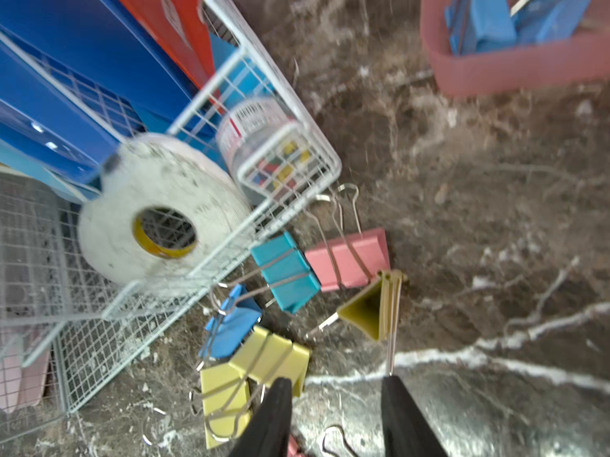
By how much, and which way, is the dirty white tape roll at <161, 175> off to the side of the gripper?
left 4.3 inches

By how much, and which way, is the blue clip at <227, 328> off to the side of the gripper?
left 3.2 inches

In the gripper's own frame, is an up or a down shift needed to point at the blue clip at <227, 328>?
down

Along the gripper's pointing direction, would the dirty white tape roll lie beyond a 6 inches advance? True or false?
false

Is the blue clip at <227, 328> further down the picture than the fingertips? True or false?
false

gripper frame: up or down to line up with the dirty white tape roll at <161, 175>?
up

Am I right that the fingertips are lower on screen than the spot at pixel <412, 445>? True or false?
false

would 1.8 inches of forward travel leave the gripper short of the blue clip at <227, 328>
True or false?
true

